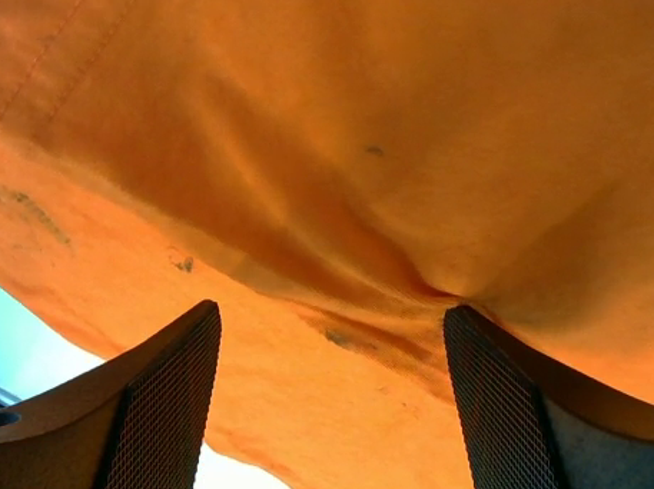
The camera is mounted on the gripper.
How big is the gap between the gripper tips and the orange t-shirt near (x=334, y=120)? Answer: Close to 5.5 cm.
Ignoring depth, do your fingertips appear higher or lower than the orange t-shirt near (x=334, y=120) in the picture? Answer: In the picture, the fingertips appear lower than the orange t-shirt near (x=334, y=120).
